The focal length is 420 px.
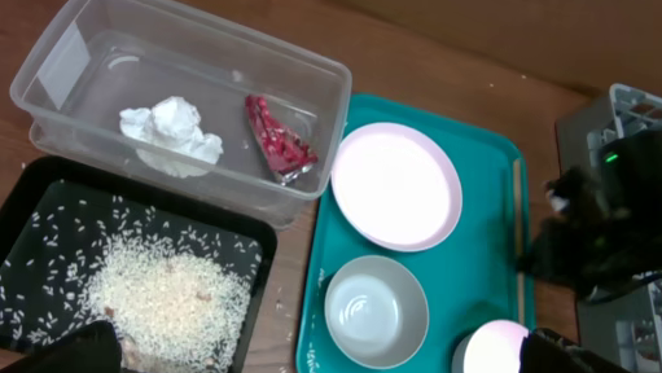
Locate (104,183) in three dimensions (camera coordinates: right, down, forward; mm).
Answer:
(-249, -3, 456)

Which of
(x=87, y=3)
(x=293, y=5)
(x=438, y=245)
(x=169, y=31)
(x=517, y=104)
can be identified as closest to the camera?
(x=87, y=3)

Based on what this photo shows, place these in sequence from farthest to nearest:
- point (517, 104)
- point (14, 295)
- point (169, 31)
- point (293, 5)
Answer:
point (517, 104)
point (293, 5)
point (169, 31)
point (14, 295)

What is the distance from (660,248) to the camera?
36.6 centimetres

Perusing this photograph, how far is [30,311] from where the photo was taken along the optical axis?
397 millimetres

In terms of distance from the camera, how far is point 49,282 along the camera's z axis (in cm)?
41.2

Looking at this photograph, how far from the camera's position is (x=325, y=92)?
21.23 inches

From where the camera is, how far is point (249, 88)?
565 millimetres

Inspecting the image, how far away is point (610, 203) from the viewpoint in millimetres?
416

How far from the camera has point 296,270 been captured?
0.49 m

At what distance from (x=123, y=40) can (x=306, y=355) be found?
444 millimetres

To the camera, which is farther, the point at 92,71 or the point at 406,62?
the point at 406,62

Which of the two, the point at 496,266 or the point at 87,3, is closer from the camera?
the point at 87,3

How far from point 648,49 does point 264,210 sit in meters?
0.66

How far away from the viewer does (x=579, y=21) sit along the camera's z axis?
653 mm

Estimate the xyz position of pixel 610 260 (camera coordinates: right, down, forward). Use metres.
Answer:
(0.273, 0.073, 0.410)

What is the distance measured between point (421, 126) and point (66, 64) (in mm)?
461

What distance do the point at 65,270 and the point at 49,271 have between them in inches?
0.55

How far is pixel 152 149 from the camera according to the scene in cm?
40.4

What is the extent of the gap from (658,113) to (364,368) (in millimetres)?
618

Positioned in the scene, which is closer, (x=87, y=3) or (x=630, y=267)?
(x=630, y=267)

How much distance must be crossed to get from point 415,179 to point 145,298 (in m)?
0.37

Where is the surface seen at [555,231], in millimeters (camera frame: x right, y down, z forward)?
(252, 50, 474)
